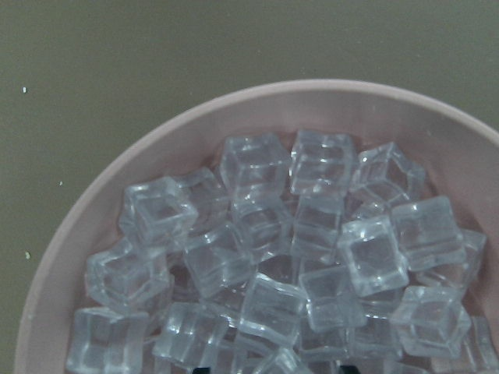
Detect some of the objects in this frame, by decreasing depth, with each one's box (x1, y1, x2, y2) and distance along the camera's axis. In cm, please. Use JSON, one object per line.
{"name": "clear plastic cube", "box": [291, 196, 344, 263], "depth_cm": 15.8}
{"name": "clear plastic cube", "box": [232, 197, 293, 264], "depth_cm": 15.6}
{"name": "clear plastic cube", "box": [431, 316, 499, 374], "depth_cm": 15.6}
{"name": "clear plastic cube", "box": [153, 302, 228, 369], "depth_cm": 15.5}
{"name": "clear plastic cube", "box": [239, 273, 306, 347], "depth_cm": 15.5}
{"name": "clear plastic cube", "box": [290, 130, 358, 196], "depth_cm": 15.3}
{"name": "clear plastic cube", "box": [184, 222, 253, 298], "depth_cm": 15.2}
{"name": "clear plastic cube", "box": [299, 265, 366, 332], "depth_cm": 15.0}
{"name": "clear plastic cube", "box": [174, 168, 230, 236], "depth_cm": 15.0}
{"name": "clear plastic cube", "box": [219, 133, 291, 199], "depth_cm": 15.0}
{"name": "clear plastic cube", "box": [416, 230, 487, 293], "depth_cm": 14.9}
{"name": "clear plastic cube", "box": [349, 143, 426, 207], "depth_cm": 14.9}
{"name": "clear plastic cube", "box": [391, 287, 471, 358], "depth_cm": 14.6}
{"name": "clear plastic cube", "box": [338, 215, 409, 297], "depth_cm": 14.3}
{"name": "clear plastic cube", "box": [65, 307, 148, 374], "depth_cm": 14.1}
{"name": "clear plastic cube", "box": [391, 196, 466, 271], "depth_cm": 14.0}
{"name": "clear plastic cube", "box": [86, 238, 170, 314], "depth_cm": 13.8}
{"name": "clear plastic cube", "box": [119, 177, 198, 245], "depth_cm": 13.5}
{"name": "pink bowl", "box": [14, 79, 499, 374], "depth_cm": 13.2}

